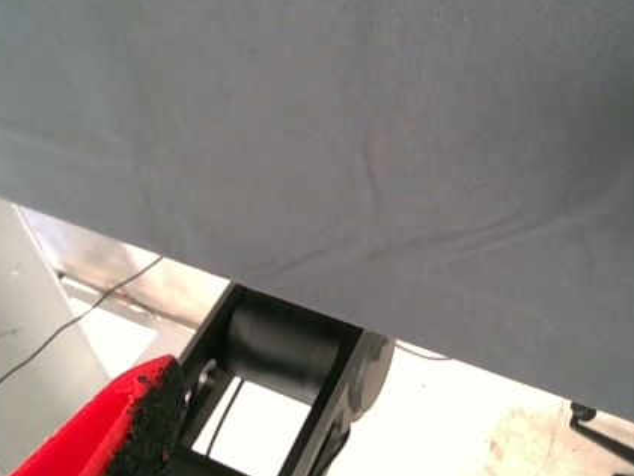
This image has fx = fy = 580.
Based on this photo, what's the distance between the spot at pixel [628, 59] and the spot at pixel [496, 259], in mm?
89 mm.
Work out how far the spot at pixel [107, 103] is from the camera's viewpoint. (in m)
0.261 m.
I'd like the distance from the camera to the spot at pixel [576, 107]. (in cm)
16.3 cm.
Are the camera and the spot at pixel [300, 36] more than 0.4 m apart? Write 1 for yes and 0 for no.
0
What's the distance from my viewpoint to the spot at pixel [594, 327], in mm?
212 mm.
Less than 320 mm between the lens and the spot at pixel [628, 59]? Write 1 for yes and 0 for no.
1
